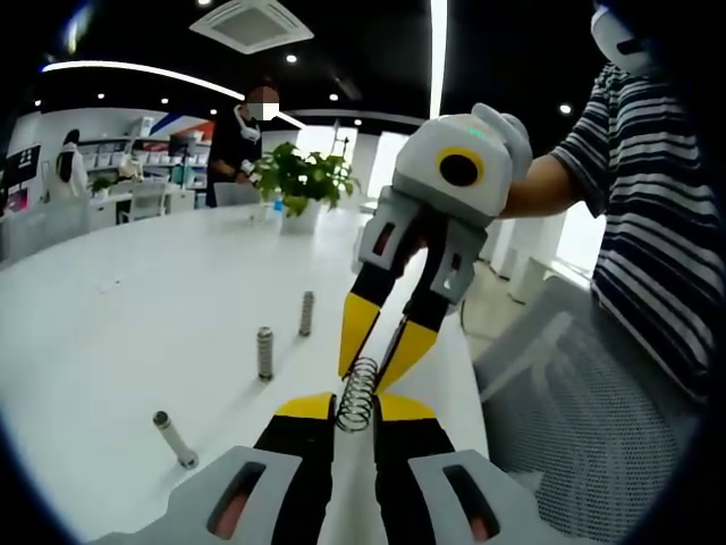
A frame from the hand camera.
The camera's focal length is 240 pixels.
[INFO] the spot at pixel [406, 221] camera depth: 16 cm.
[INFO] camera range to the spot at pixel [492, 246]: 460 cm.
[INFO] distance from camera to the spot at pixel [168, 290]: 30 cm.
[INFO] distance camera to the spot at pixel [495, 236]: 453 cm.
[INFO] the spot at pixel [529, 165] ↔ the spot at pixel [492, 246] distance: 532 cm.
